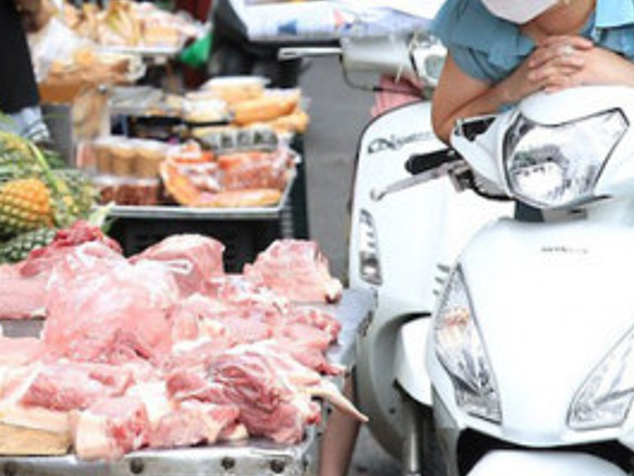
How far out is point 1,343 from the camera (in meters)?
4.21

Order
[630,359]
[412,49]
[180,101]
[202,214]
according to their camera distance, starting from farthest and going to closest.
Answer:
[180,101] > [202,214] > [412,49] > [630,359]

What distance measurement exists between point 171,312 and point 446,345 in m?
0.57

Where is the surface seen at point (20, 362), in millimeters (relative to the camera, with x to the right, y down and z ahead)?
(-561, 236, 4067)

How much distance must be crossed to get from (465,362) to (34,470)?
3.12 feet

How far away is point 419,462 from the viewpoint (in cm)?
587

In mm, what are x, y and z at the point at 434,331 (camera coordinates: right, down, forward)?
(228, 182, 4234)

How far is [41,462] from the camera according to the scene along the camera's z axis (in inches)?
137

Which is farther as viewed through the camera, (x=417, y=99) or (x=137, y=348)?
(x=417, y=99)

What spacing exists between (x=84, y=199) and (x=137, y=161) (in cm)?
109

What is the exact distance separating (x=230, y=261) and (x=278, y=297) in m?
2.80

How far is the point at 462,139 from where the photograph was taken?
4.36 metres

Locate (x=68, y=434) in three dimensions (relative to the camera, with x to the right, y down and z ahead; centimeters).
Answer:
(-41, 32, 355)

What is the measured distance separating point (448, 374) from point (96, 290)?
71cm

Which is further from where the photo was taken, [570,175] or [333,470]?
[333,470]

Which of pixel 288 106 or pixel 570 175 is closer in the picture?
pixel 570 175

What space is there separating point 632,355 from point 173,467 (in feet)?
3.06

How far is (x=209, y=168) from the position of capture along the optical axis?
25.1 feet

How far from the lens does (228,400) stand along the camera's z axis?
3.68 m

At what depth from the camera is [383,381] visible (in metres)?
5.94

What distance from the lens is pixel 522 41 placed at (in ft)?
14.2

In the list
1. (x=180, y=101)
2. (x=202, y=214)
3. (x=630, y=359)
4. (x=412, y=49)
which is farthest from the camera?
(x=180, y=101)

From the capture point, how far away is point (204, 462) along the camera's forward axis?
3535 mm
